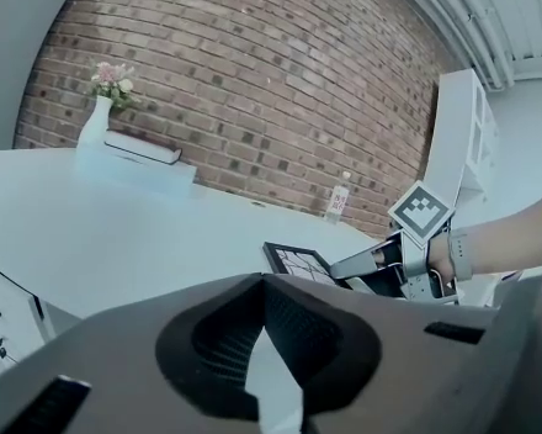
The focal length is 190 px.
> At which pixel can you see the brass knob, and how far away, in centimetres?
not visible
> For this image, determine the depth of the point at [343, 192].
approximately 73.9 cm
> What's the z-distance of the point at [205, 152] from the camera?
approximately 64.3 cm
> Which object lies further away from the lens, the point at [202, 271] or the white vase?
the white vase
